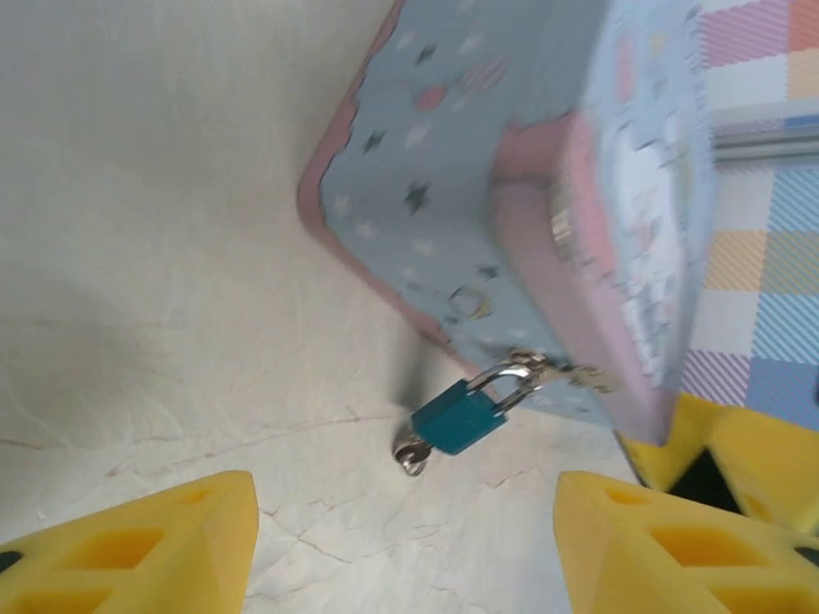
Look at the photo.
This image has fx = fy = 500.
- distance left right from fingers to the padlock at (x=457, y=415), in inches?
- Roughly 0.7 in to the right for the padlock at (x=457, y=415).
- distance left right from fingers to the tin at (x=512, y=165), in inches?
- Roughly 0.8 in to the right for the tin at (x=512, y=165).
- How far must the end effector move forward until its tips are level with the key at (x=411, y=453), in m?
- Approx. 0.078 m.
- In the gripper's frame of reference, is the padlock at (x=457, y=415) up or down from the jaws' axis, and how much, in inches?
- In gripper coordinates, the vertical correction needed to align with the padlock at (x=457, y=415) is 1.4 in down.
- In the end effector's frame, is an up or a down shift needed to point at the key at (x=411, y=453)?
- In the gripper's frame, pointing straight at the key at (x=411, y=453) requires the gripper to move down.
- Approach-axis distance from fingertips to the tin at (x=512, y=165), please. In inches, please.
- Approx. 1.3 in.
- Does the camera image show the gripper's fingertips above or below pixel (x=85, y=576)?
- The gripper's fingertips appear above pixel (x=85, y=576) in the camera image.
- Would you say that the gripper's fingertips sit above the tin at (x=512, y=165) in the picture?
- No.
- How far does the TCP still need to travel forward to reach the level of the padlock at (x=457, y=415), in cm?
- 6.9 cm along the approach axis.
